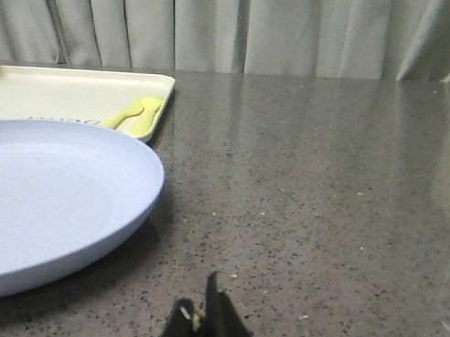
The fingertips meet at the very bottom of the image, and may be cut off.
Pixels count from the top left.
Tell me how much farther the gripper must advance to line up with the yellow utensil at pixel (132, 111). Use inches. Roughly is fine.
Something like 16 inches.

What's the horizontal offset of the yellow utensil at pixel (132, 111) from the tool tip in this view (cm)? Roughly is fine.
8 centimeters to the left, roughly.

